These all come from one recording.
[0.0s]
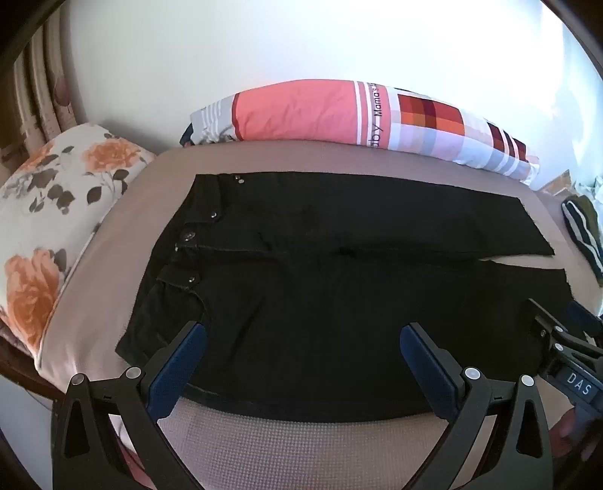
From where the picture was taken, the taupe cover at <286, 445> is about 6.2 in away.
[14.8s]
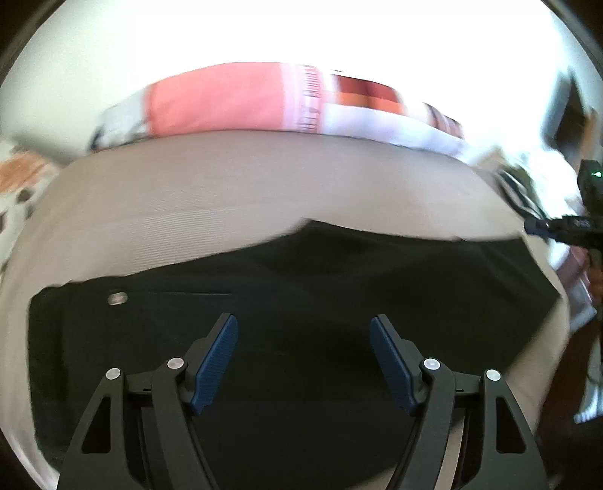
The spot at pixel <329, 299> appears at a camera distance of 7.7 in.
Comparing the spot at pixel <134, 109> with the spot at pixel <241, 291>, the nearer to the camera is the spot at pixel <241, 291>.
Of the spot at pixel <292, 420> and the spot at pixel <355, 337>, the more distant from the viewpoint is the spot at pixel <355, 337>.
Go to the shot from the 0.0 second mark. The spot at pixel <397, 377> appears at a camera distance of 7.7 in.
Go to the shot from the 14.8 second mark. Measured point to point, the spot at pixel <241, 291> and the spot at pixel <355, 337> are 3.8 in apart.
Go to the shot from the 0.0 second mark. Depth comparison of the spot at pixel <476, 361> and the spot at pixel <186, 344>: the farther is the spot at pixel <476, 361>.
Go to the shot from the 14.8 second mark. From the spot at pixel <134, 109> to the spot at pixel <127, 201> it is 10.2 in.
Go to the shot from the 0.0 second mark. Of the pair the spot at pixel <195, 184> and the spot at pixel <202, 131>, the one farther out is the spot at pixel <202, 131>.
